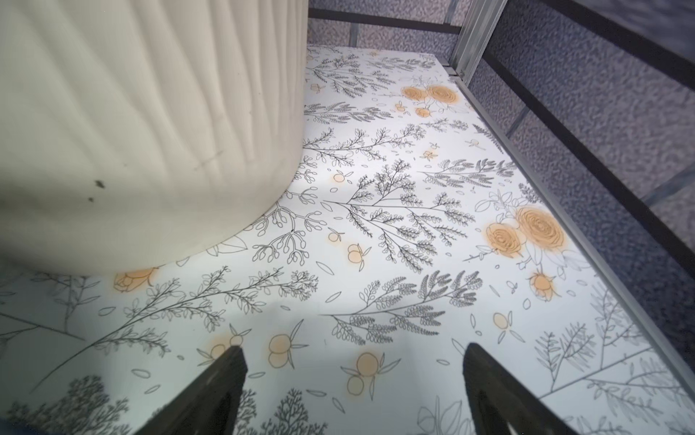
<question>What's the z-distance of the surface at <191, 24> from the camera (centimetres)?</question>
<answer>7.9cm.</answer>
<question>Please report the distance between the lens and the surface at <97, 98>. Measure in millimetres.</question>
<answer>77mm.</answer>
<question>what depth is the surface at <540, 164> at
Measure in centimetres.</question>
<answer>32.5cm.</answer>
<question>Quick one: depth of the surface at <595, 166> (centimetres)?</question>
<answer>26.4cm.</answer>
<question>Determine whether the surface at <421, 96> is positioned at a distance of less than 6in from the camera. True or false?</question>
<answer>False.</answer>
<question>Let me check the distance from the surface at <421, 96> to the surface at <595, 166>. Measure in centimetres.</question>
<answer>20.3cm.</answer>
